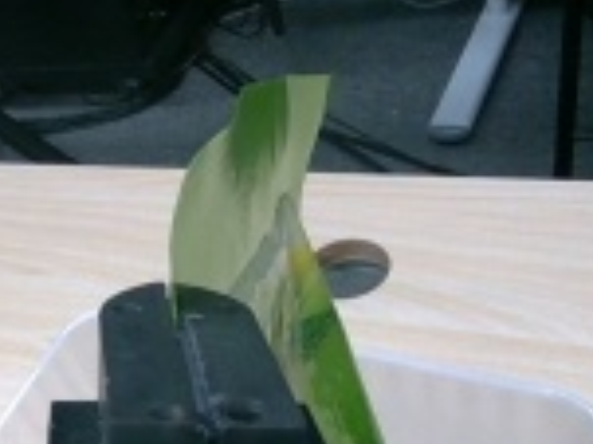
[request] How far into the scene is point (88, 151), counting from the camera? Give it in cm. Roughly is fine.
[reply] Roughly 185 centimeters from the viewpoint.
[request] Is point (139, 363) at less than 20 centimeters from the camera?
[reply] yes
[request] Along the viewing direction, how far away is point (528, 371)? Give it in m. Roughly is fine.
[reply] It's roughly 0.45 meters from the lens.
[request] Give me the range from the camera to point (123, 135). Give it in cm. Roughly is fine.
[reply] I'd say 186 centimeters.
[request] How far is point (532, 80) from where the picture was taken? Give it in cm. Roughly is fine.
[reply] 170 centimeters, roughly.
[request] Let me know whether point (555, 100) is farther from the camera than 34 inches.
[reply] yes
